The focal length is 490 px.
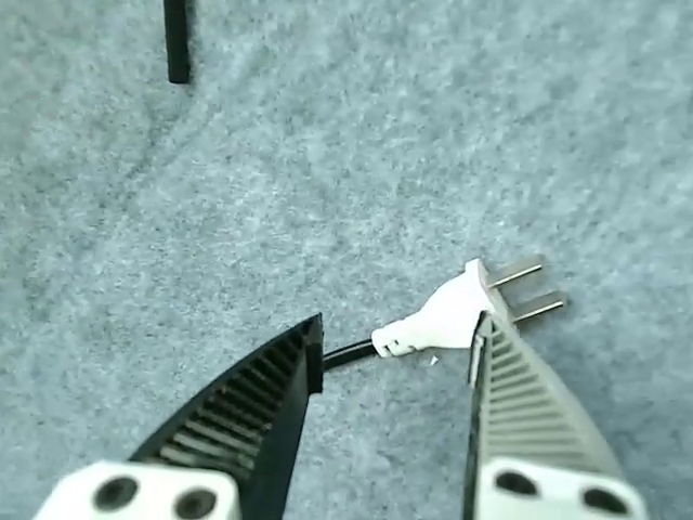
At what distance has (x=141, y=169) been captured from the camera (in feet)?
0.470

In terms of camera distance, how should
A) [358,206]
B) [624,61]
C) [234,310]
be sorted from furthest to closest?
[234,310], [358,206], [624,61]

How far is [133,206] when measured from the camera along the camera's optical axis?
14.9 centimetres

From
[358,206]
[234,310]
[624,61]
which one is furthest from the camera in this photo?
[234,310]

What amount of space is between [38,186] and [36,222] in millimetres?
13

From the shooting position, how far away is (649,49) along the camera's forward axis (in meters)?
0.108

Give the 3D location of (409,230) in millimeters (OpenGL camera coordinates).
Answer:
(18, 8, -134)

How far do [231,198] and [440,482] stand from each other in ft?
0.384

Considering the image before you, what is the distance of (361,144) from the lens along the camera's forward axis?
0.128 m

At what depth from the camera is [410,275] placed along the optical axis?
0.140m

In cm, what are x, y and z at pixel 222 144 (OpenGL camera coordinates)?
(-3.4, 3.2, -13.6)

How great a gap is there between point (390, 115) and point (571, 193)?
0.161 ft

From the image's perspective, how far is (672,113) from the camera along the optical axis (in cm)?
11.2

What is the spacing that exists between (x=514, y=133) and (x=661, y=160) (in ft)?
0.112

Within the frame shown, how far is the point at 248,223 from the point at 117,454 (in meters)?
0.117

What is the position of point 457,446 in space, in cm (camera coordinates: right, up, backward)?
(3.6, -6.1, -16.0)

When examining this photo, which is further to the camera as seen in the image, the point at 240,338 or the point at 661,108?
the point at 240,338

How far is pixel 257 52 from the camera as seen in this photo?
12.4 cm

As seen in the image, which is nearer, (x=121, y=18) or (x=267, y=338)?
(x=121, y=18)

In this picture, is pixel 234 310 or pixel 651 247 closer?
pixel 651 247

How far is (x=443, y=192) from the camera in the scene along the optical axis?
0.128 m

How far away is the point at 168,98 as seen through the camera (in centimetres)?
13.4

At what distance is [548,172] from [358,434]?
0.338 ft
